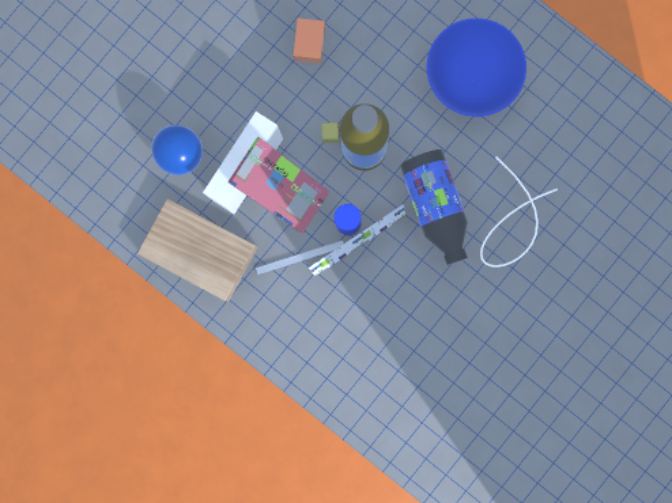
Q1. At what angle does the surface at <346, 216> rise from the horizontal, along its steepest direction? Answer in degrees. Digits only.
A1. 0

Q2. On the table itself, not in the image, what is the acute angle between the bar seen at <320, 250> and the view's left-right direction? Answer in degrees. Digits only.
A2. 18

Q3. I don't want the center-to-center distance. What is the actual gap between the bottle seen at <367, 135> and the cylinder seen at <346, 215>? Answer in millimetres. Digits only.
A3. 58

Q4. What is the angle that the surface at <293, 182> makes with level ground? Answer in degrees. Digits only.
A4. 39

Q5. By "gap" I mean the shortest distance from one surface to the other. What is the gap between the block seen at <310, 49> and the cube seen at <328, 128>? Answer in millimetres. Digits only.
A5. 89

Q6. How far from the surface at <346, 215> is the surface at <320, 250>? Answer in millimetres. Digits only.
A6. 77

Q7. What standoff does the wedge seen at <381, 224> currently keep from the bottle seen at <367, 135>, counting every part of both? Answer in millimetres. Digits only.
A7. 69

